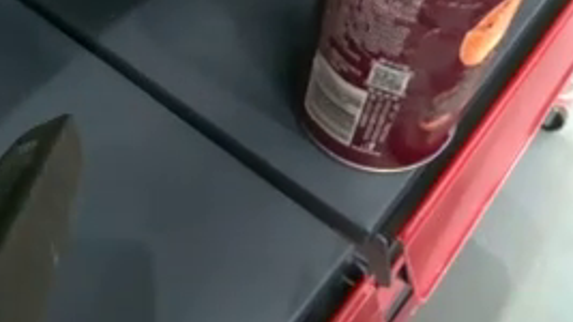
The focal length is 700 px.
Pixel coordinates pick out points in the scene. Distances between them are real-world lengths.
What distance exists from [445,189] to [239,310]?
0.320ft

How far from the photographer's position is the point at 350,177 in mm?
272

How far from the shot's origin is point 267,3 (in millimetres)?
312

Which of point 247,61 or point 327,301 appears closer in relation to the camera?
point 327,301

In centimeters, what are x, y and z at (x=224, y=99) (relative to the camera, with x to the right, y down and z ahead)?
(-2.5, -2.4, 28.5)

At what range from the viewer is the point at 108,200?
0.257 metres

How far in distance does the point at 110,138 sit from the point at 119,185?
0.83 inches

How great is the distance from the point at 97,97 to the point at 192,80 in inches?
1.48

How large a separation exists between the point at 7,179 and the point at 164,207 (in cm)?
15.5

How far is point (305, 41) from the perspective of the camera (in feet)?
0.997

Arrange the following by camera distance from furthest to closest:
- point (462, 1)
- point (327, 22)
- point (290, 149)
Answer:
point (290, 149)
point (327, 22)
point (462, 1)

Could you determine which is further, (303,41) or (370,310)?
(303,41)

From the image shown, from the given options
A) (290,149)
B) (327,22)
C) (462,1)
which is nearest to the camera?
(462,1)

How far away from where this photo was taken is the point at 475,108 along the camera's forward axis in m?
0.300

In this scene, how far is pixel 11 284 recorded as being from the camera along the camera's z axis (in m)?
0.095

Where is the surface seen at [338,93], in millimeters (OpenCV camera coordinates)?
(18, -23, 249)

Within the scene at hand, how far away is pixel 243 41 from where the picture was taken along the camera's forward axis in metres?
0.301

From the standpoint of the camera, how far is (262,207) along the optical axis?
10.31 inches

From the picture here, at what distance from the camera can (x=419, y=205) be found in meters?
0.272

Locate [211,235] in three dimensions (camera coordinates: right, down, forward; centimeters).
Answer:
(-2.7, 2.7, 25.3)

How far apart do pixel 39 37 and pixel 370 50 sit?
14.5cm

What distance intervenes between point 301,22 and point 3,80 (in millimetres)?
124

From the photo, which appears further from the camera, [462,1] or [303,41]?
[303,41]
